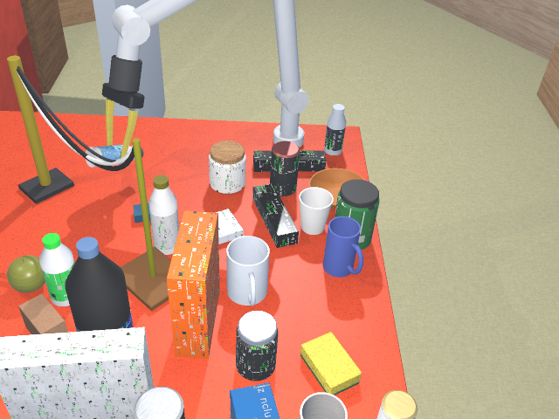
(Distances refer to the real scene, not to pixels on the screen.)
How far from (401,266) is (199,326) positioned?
4.281 feet

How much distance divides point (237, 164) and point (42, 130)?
58.7 cm

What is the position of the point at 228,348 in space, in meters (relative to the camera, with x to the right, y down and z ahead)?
(-0.095, 0.258, 1.112)

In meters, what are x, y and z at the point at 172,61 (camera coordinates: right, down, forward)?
(-0.586, -0.811, 3.296)

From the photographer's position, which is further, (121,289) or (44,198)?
(44,198)

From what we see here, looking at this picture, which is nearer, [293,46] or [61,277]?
[61,277]

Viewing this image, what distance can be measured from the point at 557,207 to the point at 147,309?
1958 millimetres

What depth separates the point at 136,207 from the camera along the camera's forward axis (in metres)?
1.366

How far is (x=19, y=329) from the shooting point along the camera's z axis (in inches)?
44.13

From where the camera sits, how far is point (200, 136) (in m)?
1.629

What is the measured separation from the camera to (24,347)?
0.887 meters

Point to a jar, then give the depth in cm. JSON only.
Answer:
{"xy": [256, 346], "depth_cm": 99.8}

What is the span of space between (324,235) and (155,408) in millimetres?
596

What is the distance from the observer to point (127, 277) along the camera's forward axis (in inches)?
47.75

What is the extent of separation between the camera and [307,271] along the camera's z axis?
1270mm

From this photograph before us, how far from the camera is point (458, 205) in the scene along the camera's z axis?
2.482 m

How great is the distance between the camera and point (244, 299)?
1181mm

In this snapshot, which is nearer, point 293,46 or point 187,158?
point 293,46
